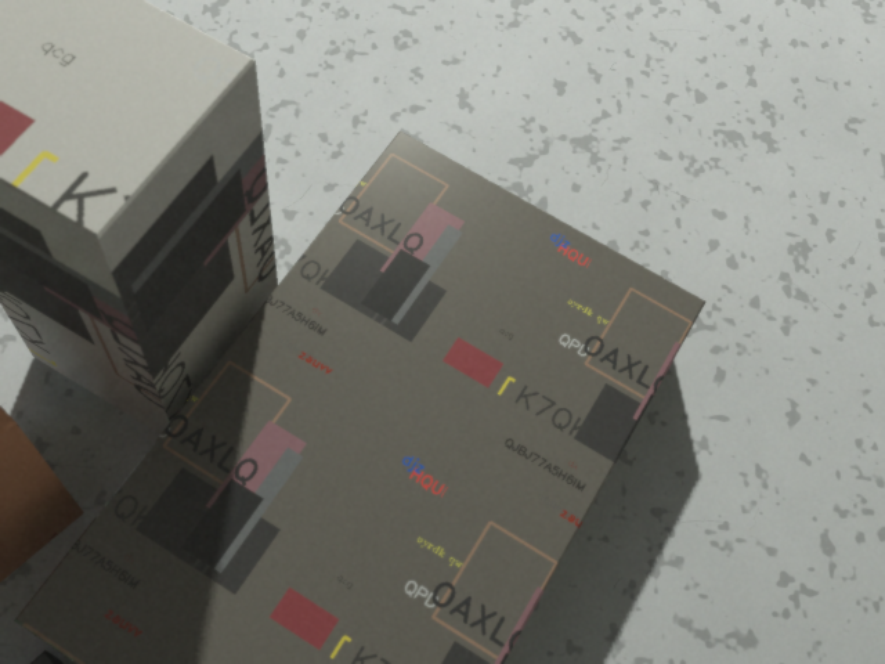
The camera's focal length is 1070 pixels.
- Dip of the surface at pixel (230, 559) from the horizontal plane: 0 deg
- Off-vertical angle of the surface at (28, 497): 0 deg
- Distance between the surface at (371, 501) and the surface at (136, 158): 12.9 centimetres
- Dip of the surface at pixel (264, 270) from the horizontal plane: 90 deg
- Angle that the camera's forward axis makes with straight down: 26 deg
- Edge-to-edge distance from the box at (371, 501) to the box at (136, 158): 0.6 centimetres
